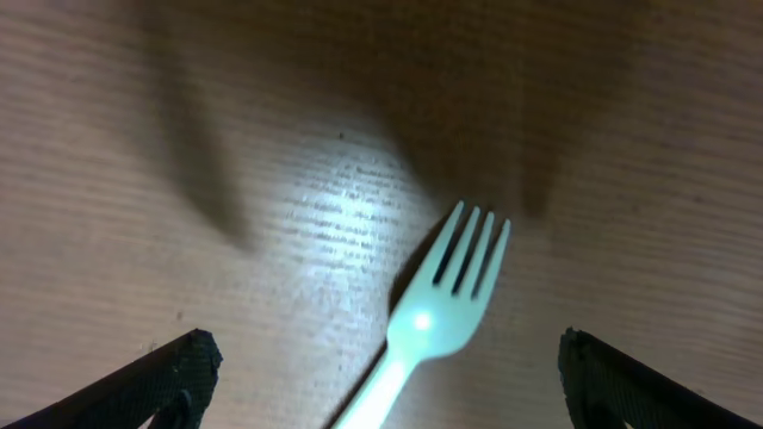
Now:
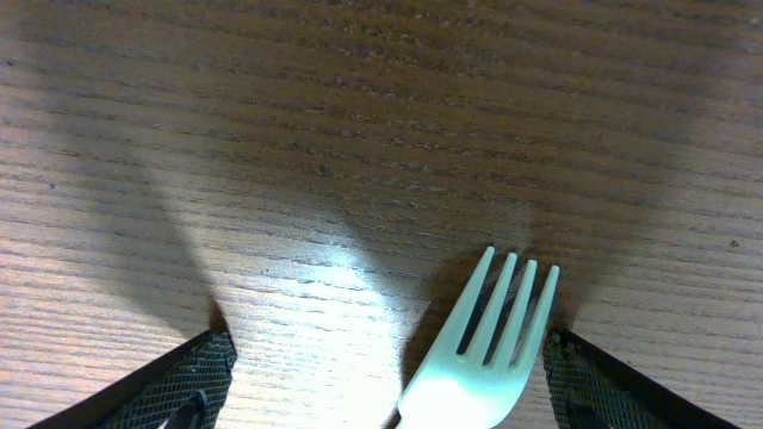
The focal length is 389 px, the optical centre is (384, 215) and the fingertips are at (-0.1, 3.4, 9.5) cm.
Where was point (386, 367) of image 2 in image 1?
[377, 300]
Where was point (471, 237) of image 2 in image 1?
[446, 194]
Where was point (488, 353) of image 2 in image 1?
[456, 283]
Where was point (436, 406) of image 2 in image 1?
[415, 329]
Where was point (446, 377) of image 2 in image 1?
[423, 304]
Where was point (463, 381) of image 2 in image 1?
[436, 308]
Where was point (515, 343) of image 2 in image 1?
[476, 276]
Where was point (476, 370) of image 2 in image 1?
[446, 298]
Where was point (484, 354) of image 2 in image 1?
[453, 284]
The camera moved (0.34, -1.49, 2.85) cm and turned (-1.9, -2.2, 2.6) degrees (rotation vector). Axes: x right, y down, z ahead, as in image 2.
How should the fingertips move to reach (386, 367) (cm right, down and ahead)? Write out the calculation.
Match in image 1: (377, 300)
Lens distortion: small
With the camera's turn undone = (377, 300) rotated by (1.9, 2.2, -2.6) degrees = (395, 286)
Parallax in y = 286 − 367 = -81 px
Pixels from centre = 286 − 215 = 71 px
Depth = (focal length × move down − pixels from centre × move ahead) ÷ parallax = (389 × (-1.49) − 71 × 2.85) ÷ (-81) = (-579.61 − 202.35) ÷ (-81) = -781.96 ÷ (-81) = 9.7 cm
Right of the camera = (x − centre x) × depth ÷ focal length = (386 − 384) × 9.7 ÷ 389 = 0.0 cm
Down from the camera = (y − centre y) × depth ÷ focal length = (367 − 215) × 9.7 ÷ 389 = 3.8 cm
From the fingertips = (right, down, depth) − fingertips = (0.0, 3.8, 9.7) − (-0.1, 3.4, 9.5) = (0.1, 0.4, 0.2) cm
Would closing now pinch that exact spot? yes
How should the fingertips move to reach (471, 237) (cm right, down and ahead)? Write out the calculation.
Match in image 1: (446, 194)
Lens distortion: small
With the camera's turn undone = (446, 194) rotated by (1.9, 2.2, -2.6) degrees = (460, 178)
Parallax in y = 178 − 237 = -59 px
Pixels from centre = 178 − 215 = -37 px
Depth = (focal length × move down − pixels from centre × move ahead) ÷ parallax = (389 × (-1.49) − (-37) × 2.85) ÷ (-59) = (-579.61 − (-105.45)) ÷ (-59) = -474.16 ÷ (-59) = 8.0 cm
Right of the camera = (x − centre x) × depth ÷ focal length = (471 − 384) × 8.0 ÷ 389 = 1.8 cm
Down from the camera = (y − centre y) × depth ÷ focal length = (237 − 215) × 8.0 ÷ 389 = 0.5 cm
From the fingertips = (right, down, depth) − fingertips = (1.8, 0.5, 8.0) − (-0.1, 3.4, 9.5) = (1.9, -2.9, -1.5) cm
Would closing now pinch that exact spot? no
